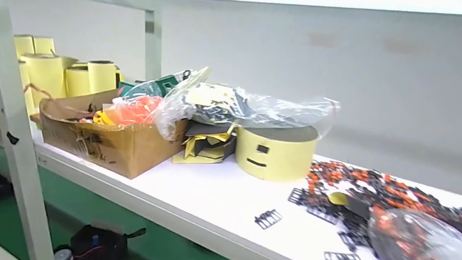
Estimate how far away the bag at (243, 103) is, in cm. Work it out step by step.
Endpoints: (156, 108), (340, 106)
Physical span ~ 43.4 cm
Span in the image = sqrt((340 - 156)**2 + (108 - 106)**2) = 184 px
Focal length ~ 250 px
Distance = focal length * physical span / span in the image = 250 * 43.4 / 184 = 59.0 cm
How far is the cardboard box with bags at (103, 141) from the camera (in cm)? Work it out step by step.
Endpoints: (41, 99), (173, 155)
Physical span ~ 32.9 cm
Span in the image = sqrt((173 - 41)**2 + (155 - 99)**2) = 143 px
Distance = focal length * physical span / span in the image = 250 * 32.9 / 143 = 57.5 cm
